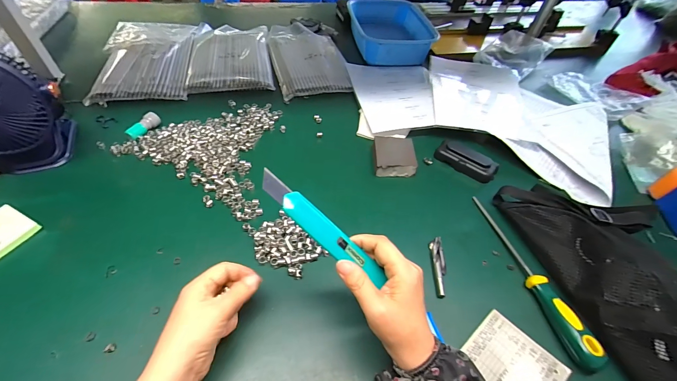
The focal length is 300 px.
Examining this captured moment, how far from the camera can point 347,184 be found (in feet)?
1.65

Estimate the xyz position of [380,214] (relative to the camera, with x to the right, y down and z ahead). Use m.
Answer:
(0.065, 0.037, 0.459)

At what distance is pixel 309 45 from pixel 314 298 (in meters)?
0.67

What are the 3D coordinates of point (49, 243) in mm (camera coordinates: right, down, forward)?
(-383, 70, 393)

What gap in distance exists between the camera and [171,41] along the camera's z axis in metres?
0.75

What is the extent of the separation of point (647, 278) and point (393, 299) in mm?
300

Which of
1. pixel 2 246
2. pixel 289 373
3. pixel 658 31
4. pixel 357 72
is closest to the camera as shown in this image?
pixel 289 373

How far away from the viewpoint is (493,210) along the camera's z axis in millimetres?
469

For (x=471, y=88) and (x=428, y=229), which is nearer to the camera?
(x=428, y=229)

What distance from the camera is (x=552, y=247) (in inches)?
15.79

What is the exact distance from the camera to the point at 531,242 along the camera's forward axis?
1.397 feet

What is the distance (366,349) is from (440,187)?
28.9 centimetres

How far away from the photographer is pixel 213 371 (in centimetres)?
30.6

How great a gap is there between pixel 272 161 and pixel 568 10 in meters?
1.53

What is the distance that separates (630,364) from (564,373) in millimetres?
74

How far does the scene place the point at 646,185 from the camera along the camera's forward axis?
53.6 centimetres

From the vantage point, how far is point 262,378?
1.003ft

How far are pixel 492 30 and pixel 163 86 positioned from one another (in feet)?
3.14

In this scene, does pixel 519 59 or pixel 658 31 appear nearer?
pixel 519 59

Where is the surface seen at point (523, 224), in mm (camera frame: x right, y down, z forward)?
(270, 50, 434)

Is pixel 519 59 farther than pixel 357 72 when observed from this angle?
Yes

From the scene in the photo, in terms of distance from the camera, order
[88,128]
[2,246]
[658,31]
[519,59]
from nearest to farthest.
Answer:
[2,246] < [88,128] < [519,59] < [658,31]

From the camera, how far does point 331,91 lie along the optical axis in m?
0.68
